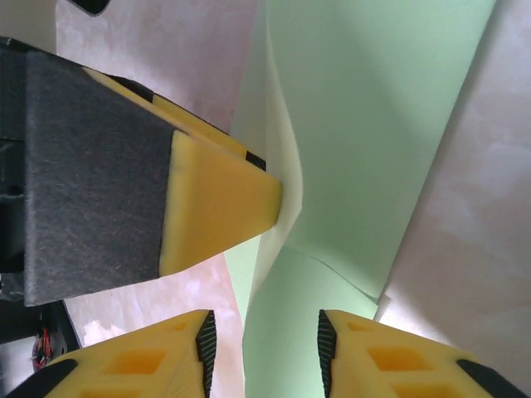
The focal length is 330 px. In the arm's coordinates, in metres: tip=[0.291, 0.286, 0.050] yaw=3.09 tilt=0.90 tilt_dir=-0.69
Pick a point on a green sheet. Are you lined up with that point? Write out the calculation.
Green sheet: pixel (351, 79)
Spot straight below the gripper: (340, 300)
Offset right in the picture ~ 0.007 m
Offset up in the picture ~ 0.079 m
Picture right, in the arm's axes = (cos(yaw), sin(yaw)) = (cos(3.09), sin(3.09)) = (-0.999, 0.052)
Picture up, in the arm's axes = (-sin(yaw), cos(yaw)) = (-0.052, -0.999)
Move = offset right * picture right + offset up * picture up = 0.007 * (-0.999, 0.052) + 0.079 * (-0.052, -0.999) = (-0.011, -0.079) m
Target = tip + move = (0.291, 0.286) + (-0.011, -0.079) = (0.280, 0.207) m
Distance to move = sqrt((-0.011)**2 + (-0.079)**2) = 0.080 m
Lined up (within 0.02 m)? 0.080 >= 0.02, so no
